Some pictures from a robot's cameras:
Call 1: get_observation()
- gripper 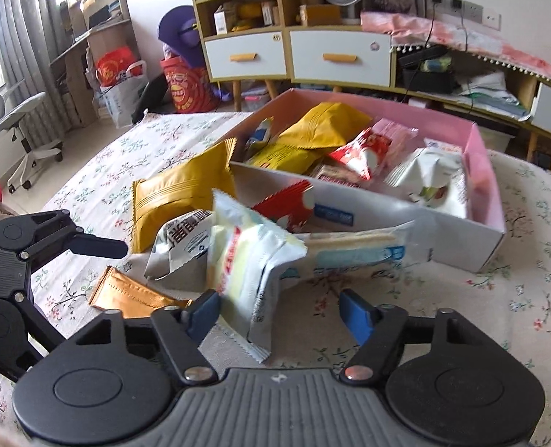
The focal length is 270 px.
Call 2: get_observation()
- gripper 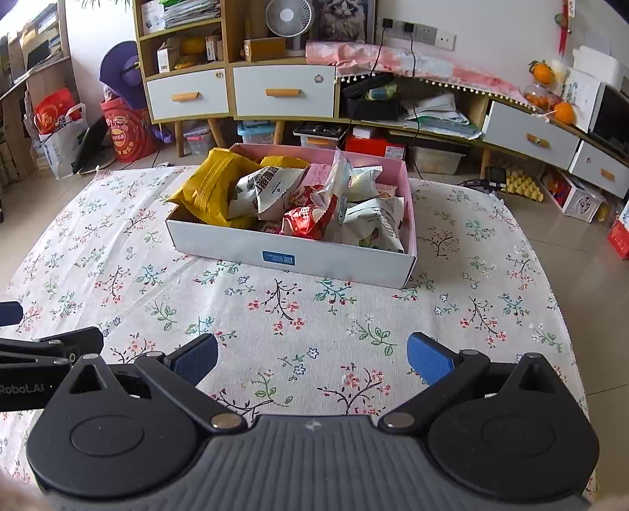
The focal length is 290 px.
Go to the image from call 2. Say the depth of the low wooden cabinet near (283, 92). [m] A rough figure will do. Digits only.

0.88

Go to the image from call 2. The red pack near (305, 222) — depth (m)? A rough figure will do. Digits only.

0.26

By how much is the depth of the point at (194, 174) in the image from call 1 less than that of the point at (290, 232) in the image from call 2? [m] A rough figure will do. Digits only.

0.08

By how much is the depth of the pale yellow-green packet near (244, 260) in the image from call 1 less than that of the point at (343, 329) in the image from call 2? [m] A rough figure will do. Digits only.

0.11

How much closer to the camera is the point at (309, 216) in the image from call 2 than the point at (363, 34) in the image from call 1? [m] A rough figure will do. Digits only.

0.45

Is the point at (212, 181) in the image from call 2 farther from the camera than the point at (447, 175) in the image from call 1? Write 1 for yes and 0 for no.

1

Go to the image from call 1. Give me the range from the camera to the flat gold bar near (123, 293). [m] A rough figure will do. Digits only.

0.18

